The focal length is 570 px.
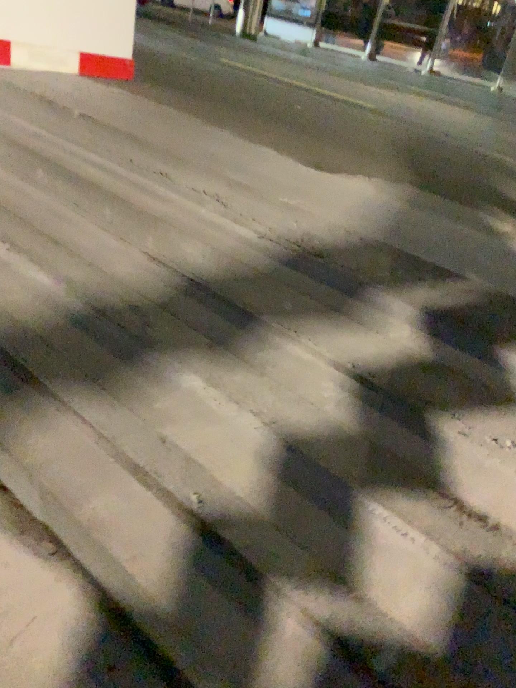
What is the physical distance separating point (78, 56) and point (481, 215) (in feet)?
9.58

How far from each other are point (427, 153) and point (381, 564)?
13.1 feet

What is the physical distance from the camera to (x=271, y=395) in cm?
170

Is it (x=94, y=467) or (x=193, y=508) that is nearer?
(x=193, y=508)

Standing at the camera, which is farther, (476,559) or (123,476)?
(123,476)

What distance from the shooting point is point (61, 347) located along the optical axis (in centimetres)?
200

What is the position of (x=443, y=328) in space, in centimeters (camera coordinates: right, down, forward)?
(59, -3, 180)

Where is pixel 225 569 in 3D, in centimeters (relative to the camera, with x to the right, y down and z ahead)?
(-8, 60, 146)

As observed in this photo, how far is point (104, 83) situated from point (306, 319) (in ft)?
9.90

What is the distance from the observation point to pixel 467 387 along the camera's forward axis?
1.67 metres

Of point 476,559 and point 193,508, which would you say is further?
point 193,508

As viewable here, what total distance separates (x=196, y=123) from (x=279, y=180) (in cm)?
104

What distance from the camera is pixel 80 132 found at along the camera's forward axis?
2877 mm

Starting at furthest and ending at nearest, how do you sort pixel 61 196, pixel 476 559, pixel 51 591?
pixel 61 196 > pixel 51 591 > pixel 476 559

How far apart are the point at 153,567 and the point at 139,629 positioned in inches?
6.0

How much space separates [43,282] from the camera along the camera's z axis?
2.27 metres

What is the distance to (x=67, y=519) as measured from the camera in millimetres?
1563

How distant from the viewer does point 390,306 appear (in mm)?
1895

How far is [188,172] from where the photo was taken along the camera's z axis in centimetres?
246

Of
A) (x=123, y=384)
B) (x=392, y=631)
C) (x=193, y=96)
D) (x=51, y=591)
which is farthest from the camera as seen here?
(x=193, y=96)

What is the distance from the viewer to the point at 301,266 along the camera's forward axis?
210cm

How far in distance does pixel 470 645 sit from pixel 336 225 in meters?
1.42

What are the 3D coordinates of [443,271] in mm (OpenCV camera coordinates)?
(625, -218, 1896)
